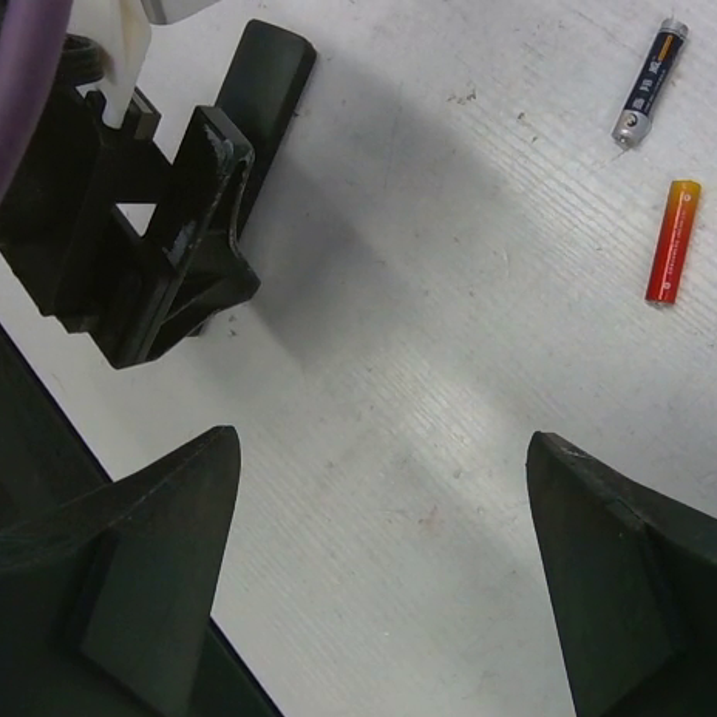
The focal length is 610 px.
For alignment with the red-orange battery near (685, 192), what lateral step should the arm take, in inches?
It's 4.1 in right.
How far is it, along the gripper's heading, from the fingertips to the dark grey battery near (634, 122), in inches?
5.0 in along the approach axis.
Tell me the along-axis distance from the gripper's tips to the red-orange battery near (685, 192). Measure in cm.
I'd say 10.0 cm.
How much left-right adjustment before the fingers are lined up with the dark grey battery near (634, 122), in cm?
It comes to 9.0 cm right.
